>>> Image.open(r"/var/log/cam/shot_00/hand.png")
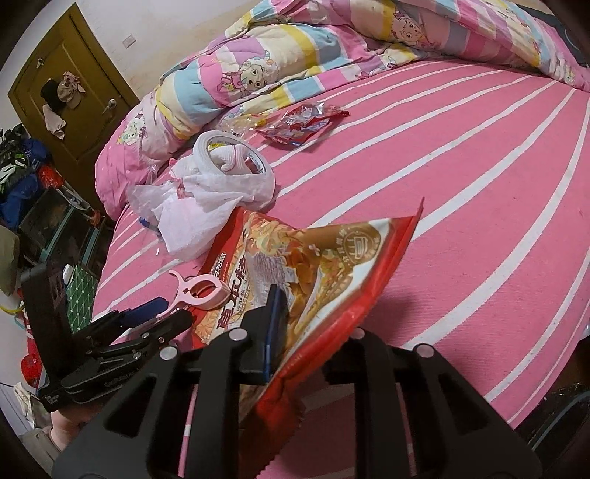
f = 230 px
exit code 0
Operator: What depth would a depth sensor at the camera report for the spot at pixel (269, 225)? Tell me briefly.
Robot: 14.5 cm from the camera.
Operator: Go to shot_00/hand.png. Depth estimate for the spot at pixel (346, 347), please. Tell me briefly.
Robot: About 7.5 cm.
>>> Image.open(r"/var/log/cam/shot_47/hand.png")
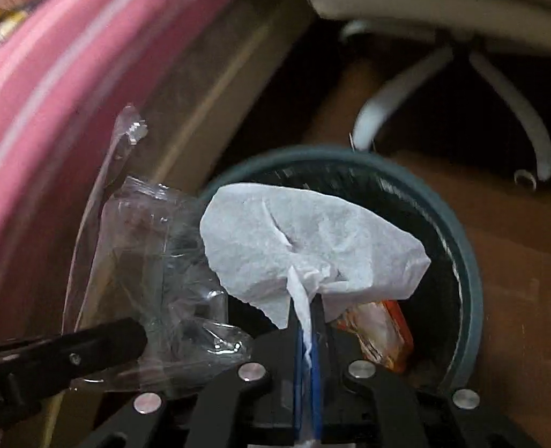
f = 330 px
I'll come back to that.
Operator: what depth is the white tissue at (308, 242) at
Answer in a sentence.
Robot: I'd say 13.6 cm.
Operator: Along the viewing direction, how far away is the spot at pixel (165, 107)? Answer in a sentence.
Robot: I'd estimate 40.2 cm.
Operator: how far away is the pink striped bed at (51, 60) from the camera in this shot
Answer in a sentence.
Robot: It's 27.0 cm away.
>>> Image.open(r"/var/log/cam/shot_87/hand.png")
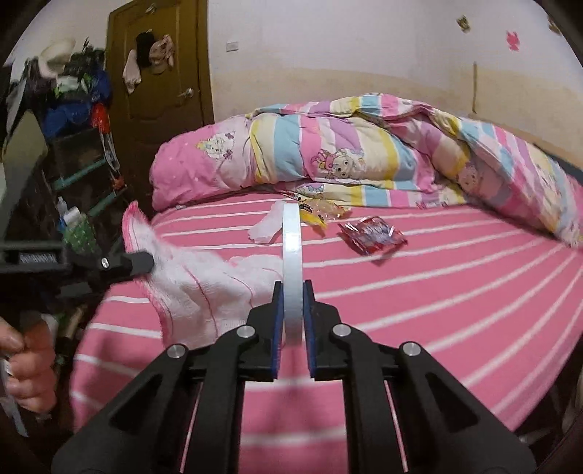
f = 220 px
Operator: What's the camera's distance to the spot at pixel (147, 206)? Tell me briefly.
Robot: 166.6 cm or so.
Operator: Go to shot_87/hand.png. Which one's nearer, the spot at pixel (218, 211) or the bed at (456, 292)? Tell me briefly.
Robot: Going with the bed at (456, 292).
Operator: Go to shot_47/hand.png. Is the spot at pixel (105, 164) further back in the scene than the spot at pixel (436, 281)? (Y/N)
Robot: Y
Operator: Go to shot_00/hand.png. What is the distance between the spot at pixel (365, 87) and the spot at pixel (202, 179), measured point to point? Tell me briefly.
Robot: Just about 35.2 cm.
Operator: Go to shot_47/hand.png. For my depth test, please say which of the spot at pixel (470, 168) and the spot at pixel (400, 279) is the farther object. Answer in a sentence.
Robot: The more distant is the spot at pixel (470, 168).
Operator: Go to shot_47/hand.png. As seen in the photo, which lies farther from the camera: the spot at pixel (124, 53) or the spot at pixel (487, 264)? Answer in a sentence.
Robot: The spot at pixel (487, 264) is the more distant one.
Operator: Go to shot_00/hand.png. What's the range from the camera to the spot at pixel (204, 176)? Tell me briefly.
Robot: 20.2 cm or so.
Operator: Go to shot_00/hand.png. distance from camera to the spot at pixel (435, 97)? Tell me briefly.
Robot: About 25.5 cm from the camera.
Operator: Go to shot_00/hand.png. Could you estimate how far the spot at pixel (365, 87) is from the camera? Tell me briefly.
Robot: Close to 35.0 cm.
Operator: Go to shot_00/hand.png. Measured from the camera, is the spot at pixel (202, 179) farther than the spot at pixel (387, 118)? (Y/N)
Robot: N
